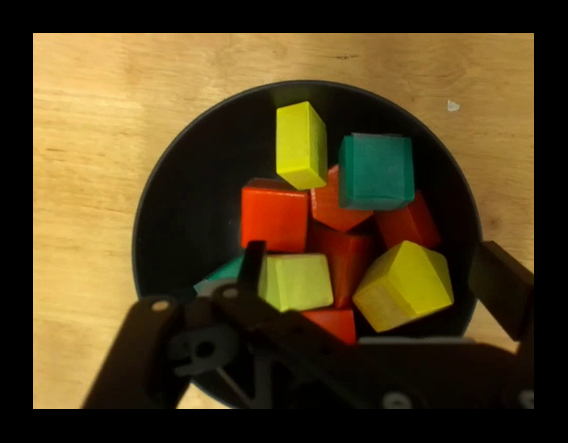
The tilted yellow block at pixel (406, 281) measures 5.4 cm across.
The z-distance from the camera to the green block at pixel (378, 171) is 19.4 cm.
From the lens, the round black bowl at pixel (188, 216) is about 22.0 cm away.
